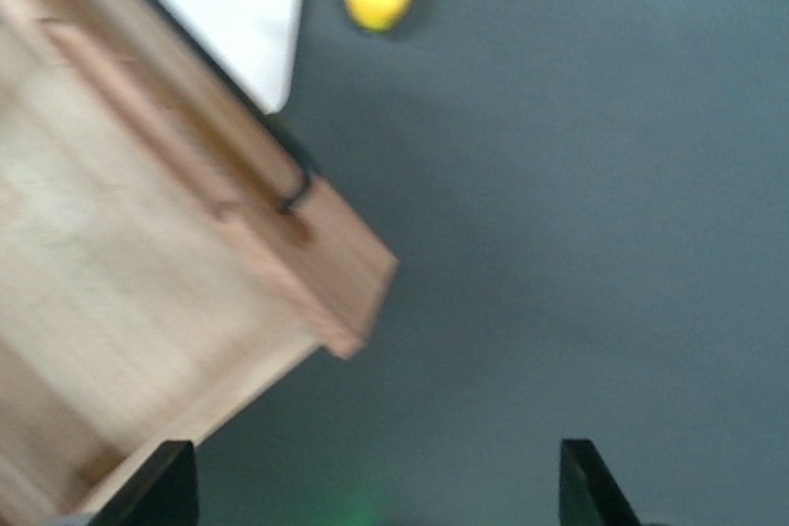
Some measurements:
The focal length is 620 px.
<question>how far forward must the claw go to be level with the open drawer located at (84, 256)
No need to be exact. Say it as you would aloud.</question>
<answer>twenty-four centimetres</answer>
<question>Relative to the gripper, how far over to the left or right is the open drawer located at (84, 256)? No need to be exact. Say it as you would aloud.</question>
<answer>twenty centimetres left</answer>
